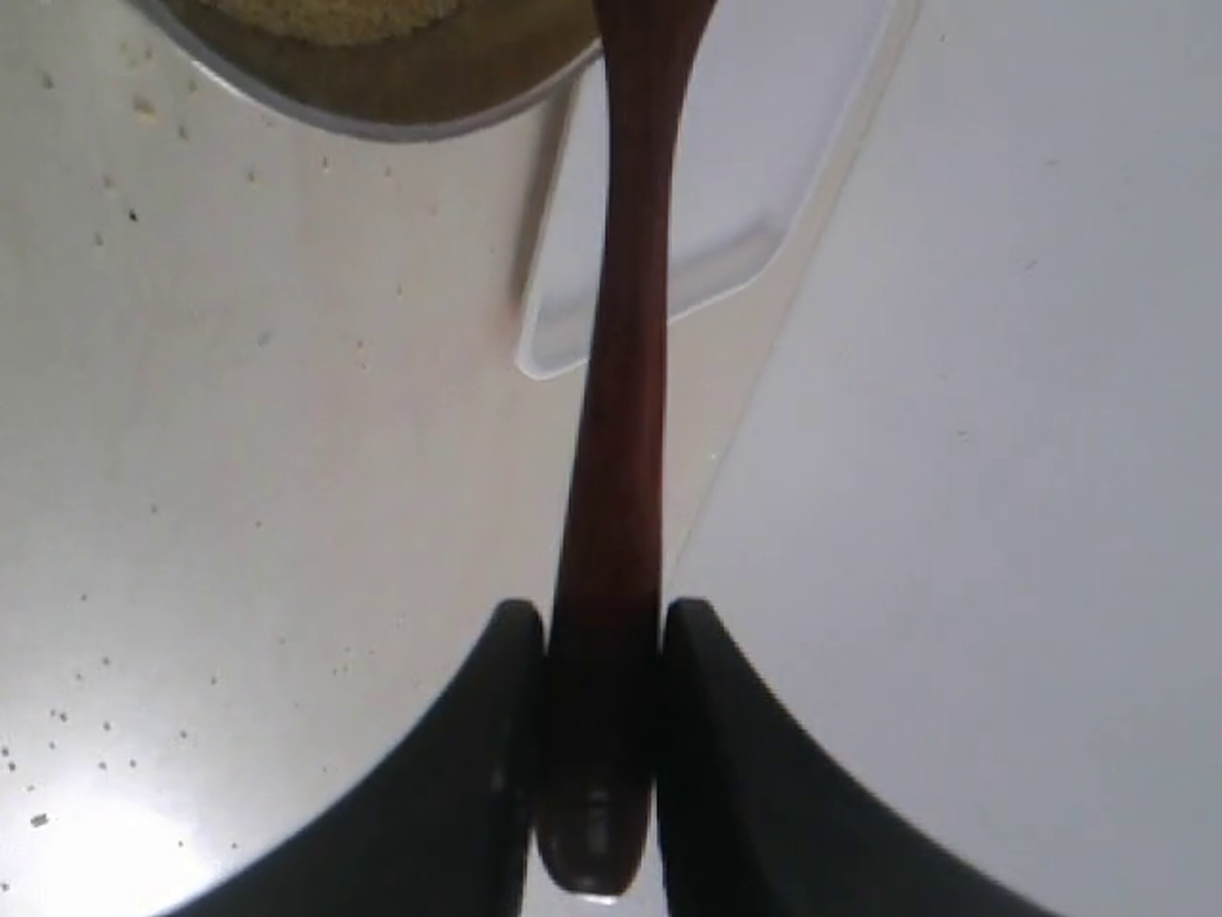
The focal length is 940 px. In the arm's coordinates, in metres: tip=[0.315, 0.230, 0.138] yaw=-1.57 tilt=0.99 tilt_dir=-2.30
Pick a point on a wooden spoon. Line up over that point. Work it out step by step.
Wooden spoon: pixel (621, 344)
Where the gripper would land: (2, 142)
Gap right in the picture ~ 0.022 m
Gap up in the picture ~ 0.030 m (as if seen from straight overhead; perspective puts the point's pixel below the landing spot)
Picture right, in the arm's axes = (cos(yaw), sin(yaw)) = (cos(-1.57), sin(-1.57)) = (0.001, -1.000)
Picture up, in the arm's axes = (-sin(yaw), cos(yaw)) = (1.000, 0.001)
Move = gap right * picture right + gap up * picture up = 0.022 * (0.001, -1.000) + 0.030 * (1.000, 0.001) = (0.030, -0.022) m
New position = tip + move = (0.315, 0.230) + (0.030, -0.022) = (0.345, 0.208) m
Length of the move = sqrt(0.030**2 + (-0.022)**2) = 0.037 m
Lined up already (within 0.02 m)? 0.037 >= 0.02, so no
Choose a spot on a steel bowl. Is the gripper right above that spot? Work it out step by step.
Steel bowl: pixel (400, 96)
Where the gripper would land: (2, 142)
Gap right in the picture ~ 0.048 m
Gap up in the picture ~ 0.015 m
Picture right, in the arm's axes = (cos(yaw), sin(yaw)) = (cos(-1.57), sin(-1.57)) = (0.001, -1.000)
Picture up, in the arm's axes = (-sin(yaw), cos(yaw)) = (1.000, 0.001)
Move = gap right * picture right + gap up * picture up = 0.048 * (0.001, -1.000) + 0.015 * (1.000, 0.001) = (0.015, -0.048) m
New position = tip + move = (0.315, 0.230) + (0.015, -0.048) = (0.330, 0.182) m
Length of the move = sqrt(0.015**2 + (-0.048)**2) = 0.050 m
Lined up (within 0.02 m)? 0.050 >= 0.02, so no
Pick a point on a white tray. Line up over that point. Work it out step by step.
White tray: pixel (766, 136)
Where the gripper would land: (2, 142)
Gap right in the picture ~ 0.268 m
Gap up in the picture ~ -0.143 m
Picture right, in the arm's axes = (cos(yaw), sin(yaw)) = (cos(-1.57), sin(-1.57)) = (0.001, -1.000)
Picture up, in the arm's axes = (-sin(yaw), cos(yaw)) = (1.000, 0.001)
Move = gap right * picture right + gap up * picture up = 0.268 * (0.001, -1.000) + (-0.143) * (1.000, 0.001) = (-0.143, -0.268) m
New position = tip + move = (0.315, 0.230) + (-0.143, -0.268) = (0.172, -0.038) m
Length of the move = sqrt((-0.143)**2 + (-0.268)**2) = 0.304 m
Lined up already (within 0.02 m)? 0.304 >= 0.02, so no
